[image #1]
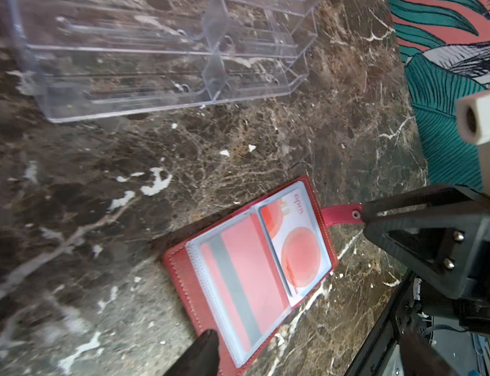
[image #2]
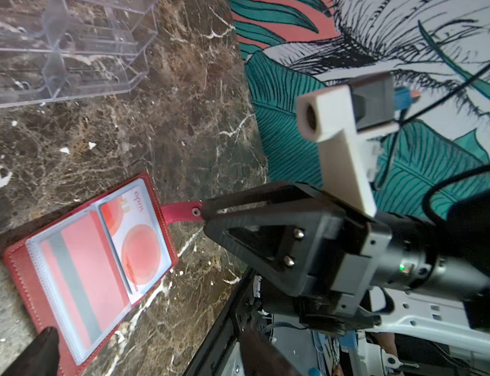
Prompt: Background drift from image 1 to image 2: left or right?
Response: left

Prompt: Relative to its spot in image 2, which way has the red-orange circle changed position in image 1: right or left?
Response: right

